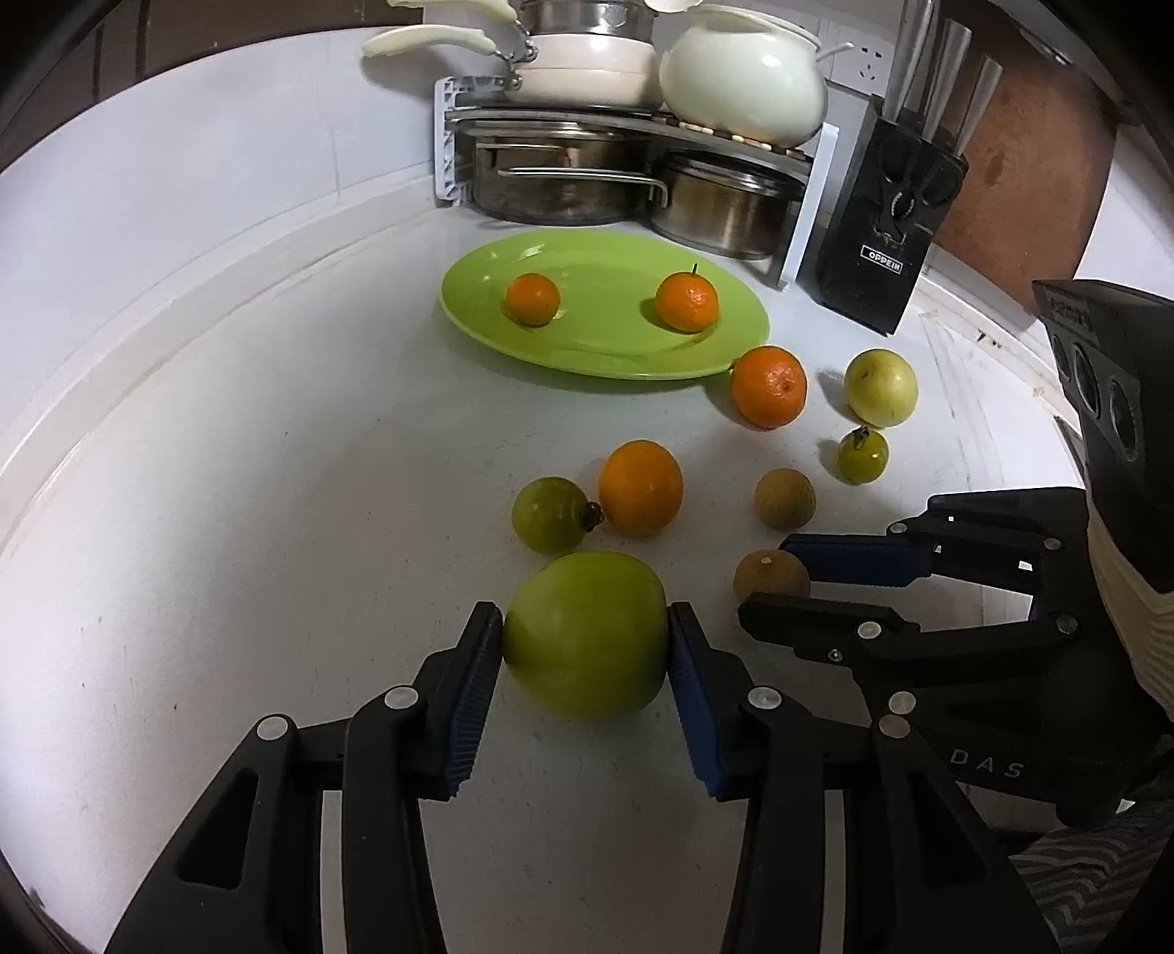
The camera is 0.15 metres above the countertop.
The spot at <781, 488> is 0.02 metres above the countertop.
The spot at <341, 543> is 0.00 metres above the countertop.
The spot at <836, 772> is 0.07 metres above the countertop.
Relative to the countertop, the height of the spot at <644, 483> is 0.03 metres.
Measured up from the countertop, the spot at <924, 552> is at 0.05 metres.
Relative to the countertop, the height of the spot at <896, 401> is 0.03 metres.
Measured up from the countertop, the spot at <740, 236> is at 0.03 metres.
